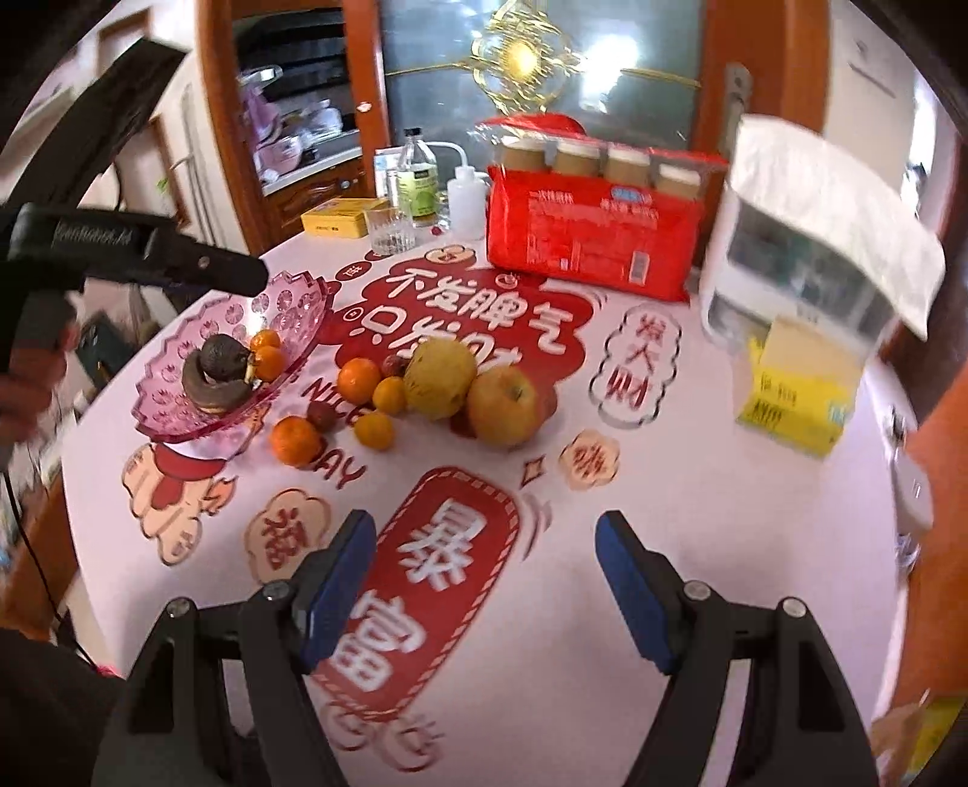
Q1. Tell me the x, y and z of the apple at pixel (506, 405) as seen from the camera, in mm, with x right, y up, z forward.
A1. (16, 9, 285)

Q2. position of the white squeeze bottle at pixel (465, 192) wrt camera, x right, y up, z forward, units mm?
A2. (-33, 367, 526)

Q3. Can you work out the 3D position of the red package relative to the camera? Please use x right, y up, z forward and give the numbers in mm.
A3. (138, 240, 419)

